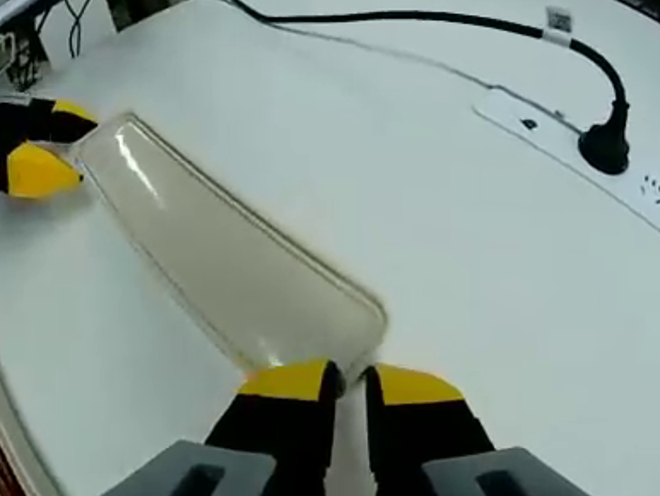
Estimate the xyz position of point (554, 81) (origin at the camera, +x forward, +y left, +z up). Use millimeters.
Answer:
(223, -178, 127)

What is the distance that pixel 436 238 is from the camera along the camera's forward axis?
0.514ft

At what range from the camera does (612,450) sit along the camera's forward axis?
93 mm

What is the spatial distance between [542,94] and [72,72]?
484mm

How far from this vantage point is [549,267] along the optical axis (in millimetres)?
142

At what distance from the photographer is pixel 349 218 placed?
167 millimetres

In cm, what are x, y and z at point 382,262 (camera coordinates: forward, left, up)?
(15.2, -2.2, -0.6)

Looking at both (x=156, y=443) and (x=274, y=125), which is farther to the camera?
(x=274, y=125)

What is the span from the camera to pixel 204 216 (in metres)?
0.174

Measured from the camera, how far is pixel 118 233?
17.3cm

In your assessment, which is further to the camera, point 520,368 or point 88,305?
point 88,305

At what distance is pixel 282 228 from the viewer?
0.539 ft

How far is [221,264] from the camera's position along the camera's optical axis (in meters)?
0.158

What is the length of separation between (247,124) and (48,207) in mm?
151

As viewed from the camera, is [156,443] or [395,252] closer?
[156,443]

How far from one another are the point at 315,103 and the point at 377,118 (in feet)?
0.141

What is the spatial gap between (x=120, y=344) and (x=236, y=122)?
14.9 cm

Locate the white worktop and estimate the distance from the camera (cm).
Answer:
[529,288], 13.8 cm
